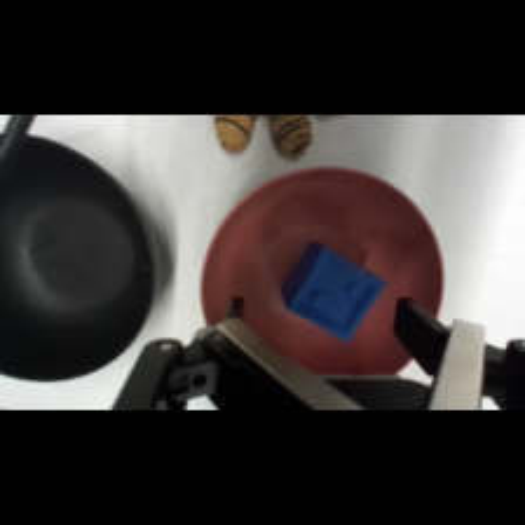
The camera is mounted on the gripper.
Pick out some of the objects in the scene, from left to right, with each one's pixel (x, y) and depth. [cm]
black bowl: [76, 254], 24.9 cm
tiger plush toy: [291, 134], 21.0 cm
blue cube: [326, 289], 20.4 cm
red bowl: [357, 214], 23.4 cm

